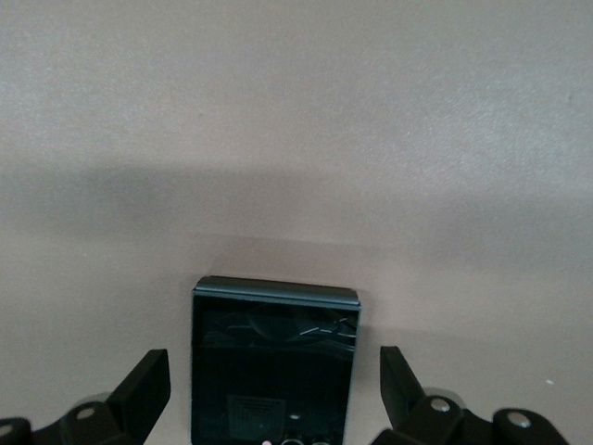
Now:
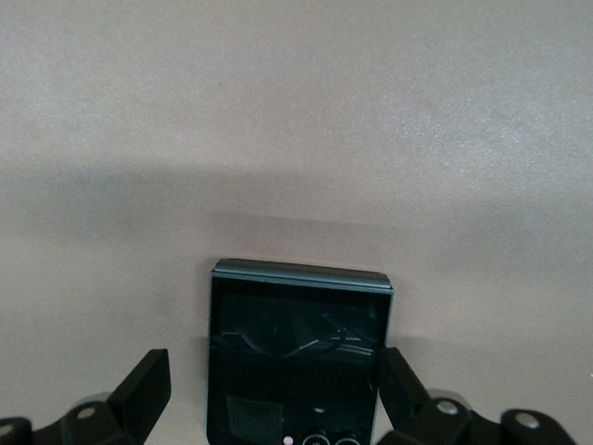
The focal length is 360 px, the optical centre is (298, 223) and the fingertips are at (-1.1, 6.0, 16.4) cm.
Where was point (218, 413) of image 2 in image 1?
[201, 419]
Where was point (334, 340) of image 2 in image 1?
[310, 349]
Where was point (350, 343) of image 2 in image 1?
[326, 348]
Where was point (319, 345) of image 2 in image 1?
[295, 353]
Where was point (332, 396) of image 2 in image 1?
[306, 404]
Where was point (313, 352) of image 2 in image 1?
[292, 357]
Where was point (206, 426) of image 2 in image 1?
[190, 432]
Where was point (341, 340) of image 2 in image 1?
[316, 349]
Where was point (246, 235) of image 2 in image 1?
[226, 256]
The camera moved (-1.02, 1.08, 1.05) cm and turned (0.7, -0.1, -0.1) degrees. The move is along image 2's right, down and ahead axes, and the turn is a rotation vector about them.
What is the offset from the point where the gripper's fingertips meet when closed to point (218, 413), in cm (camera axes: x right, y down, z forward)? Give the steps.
Match in image 1: (201, 419)
Lens distortion: small
With the camera's turn undone = (201, 419) rotated by (-0.7, 0.1, 0.1) degrees = (201, 424)
Parallax in x = 201 - 218 = -17 px
Pixels from centre = 201 - 298 = -97 px
Depth = (focal length * move right - pixels from centre * move ahead) / parallax = (360 * (-1.02) - (-97) * 1.05) / (-17) = (-367.2 - (-101.85)) / (-17) = -265.35 / (-17) = 15.6 cm
Right of the camera = (x - centre x) * depth / focal length = (218 - 298) * 15.6 / 360 = -3.5 cm
Down from the camera = (y - centre y) * depth / focal length = (413 - 223) * 15.6 / 360 = 8.2 cm
Offset = (right, down, depth) - fingertips = (-3.5, 8.2, 15.6) - (-1.1, 6.0, 16.4) = (-2.4, 2.2, -0.8) cm
Is that point where the fingertips would close? no
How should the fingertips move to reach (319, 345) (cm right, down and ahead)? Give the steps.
Match in image 1: (295, 353)
Lens distortion: small
With the camera's turn undone = (295, 353) rotated by (-0.7, 0.1, 0.1) degrees = (295, 358)
Parallax in x = 295 - 319 = -24 px
Pixels from centre = 295 - 298 = -3 px
Depth = (focal length * move right - pixels from centre * move ahead) / parallax = (360 * (-1.02) - (-3) * 1.05) / (-24) = (-367.2 - (-3.15)) / (-24) = -364.05 / (-24) = 15.2 cm
Right of the camera = (x - centre x) * depth / focal length = (319 - 298) * 15.2 / 360 = 0.9 cm
Down from the camera = (y - centre y) * depth / focal length = (345 - 223) * 15.2 / 360 = 5.2 cm
Offset = (right, down, depth) - fingertips = (0.9, 5.2, 15.2) - (-1.1, 6.0, 16.4) = (2.0, -0.8, -1.2) cm
Is that point where the fingertips would close? yes
